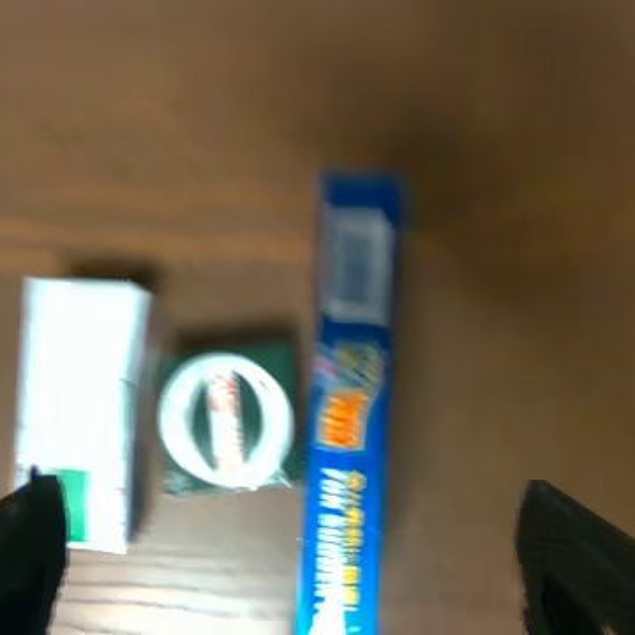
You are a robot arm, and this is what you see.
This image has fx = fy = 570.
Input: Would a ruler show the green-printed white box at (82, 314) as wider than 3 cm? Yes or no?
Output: yes
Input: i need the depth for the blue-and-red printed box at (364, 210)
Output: 18.1 cm
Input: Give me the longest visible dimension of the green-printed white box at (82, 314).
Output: 11.8 cm
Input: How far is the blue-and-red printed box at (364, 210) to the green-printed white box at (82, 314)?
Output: 14.5 cm
